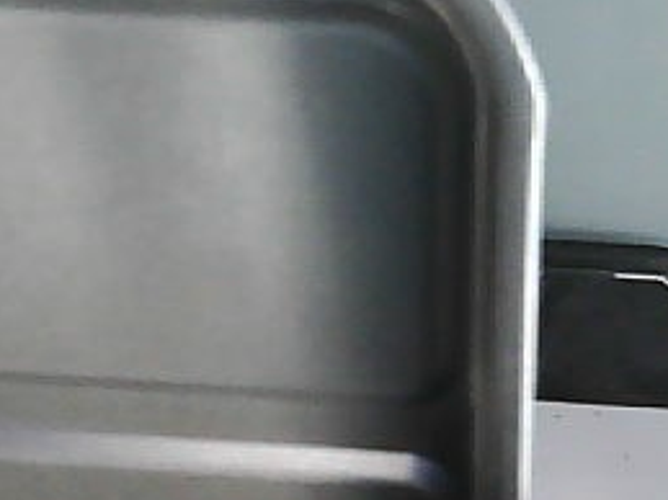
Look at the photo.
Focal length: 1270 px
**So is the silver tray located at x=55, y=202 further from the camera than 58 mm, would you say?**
Yes.

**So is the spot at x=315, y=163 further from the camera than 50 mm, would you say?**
Yes.

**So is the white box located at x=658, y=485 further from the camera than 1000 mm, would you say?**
No.

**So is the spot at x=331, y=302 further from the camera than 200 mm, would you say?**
No.

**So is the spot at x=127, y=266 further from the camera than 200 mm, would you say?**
No.

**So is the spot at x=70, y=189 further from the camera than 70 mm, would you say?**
Yes.

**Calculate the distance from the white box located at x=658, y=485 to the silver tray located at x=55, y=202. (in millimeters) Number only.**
787

